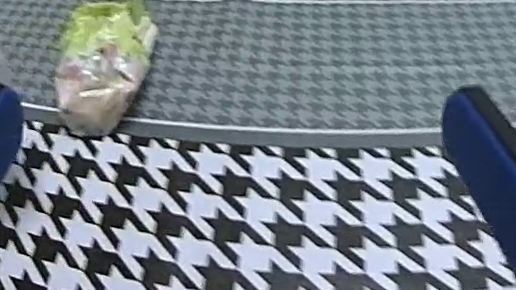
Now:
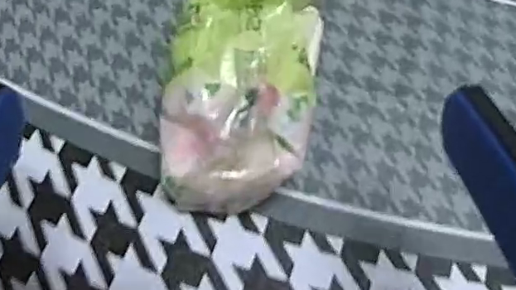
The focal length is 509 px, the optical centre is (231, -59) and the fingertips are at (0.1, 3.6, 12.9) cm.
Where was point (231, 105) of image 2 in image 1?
[91, 58]
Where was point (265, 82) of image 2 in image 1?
[109, 44]
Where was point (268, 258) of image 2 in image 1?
[130, 156]
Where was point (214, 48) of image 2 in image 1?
[82, 36]
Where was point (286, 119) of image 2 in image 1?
[122, 62]
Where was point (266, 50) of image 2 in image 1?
[113, 34]
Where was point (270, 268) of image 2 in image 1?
[131, 161]
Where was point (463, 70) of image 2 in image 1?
[256, 42]
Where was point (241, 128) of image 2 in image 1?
[97, 68]
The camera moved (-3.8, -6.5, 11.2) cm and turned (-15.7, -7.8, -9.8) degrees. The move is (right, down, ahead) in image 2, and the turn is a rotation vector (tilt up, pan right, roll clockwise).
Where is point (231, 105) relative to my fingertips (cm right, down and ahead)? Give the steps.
Same point in image 1: (91, 58)
Lens distortion: small
Without the rotation = (91, 58) rotated by (15.7, 7.8, 9.8) degrees = (160, -103)
Parallax in y = -103 - 105 = -208 px
Pixels from centre = -103 - (-59) = -44 px
Depth = (focal length * move down - pixels from centre * move ahead) / parallax = (509 * (-6.5) - (-44) * 11.2) / (-208) = (-3308.5 - (-492.8)) / (-208) = -2815.7 / (-208) = 13.5 cm
Right of the camera = (x - centre x) * depth / focal length = (231 - 231) * 13.5 / 509 = 0.0 cm
Down from the camera = (y - centre y) * depth / focal length = (105 - (-59)) * 13.5 / 509 = 4.3 cm
From the fingertips = (right, down, depth) - fingertips = (0.0, 4.3, 13.5) - (0.1, 3.6, 12.9) = (-0.1, 0.7, 0.6) cm
Between the fingers? maybe
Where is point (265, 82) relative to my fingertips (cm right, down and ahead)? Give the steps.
Same point in image 1: (109, 44)
Lens distortion: small
Without the rotation = (109, 44) rotated by (15.7, 7.8, 9.8) degrees = (178, -113)
Parallax in y = -113 - 82 = -195 px
Pixels from centre = -113 - (-59) = -54 px
Depth = (focal length * move down - pixels from centre * move ahead) / parallax = (509 * (-6.5) - (-54) * 11.2) / (-195) = (-3308.5 - (-604.8)) / (-195) = -2703.7 / (-195) = 13.9 cm
Right of the camera = (x - centre x) * depth / focal length = (265 - 231) * 13.9 / 509 = 0.9 cm
Down from the camera = (y - centre y) * depth / focal length = (82 - (-59)) * 13.9 / 509 = 3.9 cm
From the fingertips = (right, down, depth) - fingertips = (0.9, 3.9, 13.9) - (0.1, 3.6, 12.9) = (0.8, 0.3, 1.0) cm
Between the fingers? maybe
